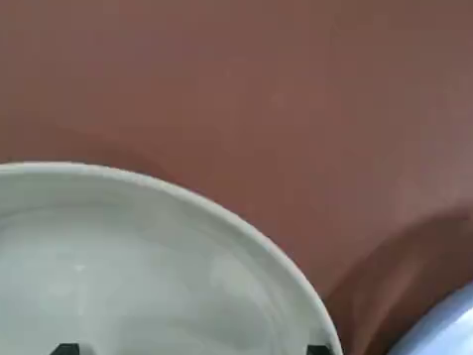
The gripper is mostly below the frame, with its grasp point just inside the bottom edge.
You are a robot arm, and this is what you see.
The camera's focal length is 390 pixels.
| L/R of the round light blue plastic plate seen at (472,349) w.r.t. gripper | right |
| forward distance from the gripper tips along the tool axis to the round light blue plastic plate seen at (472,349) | 0.011 metres |
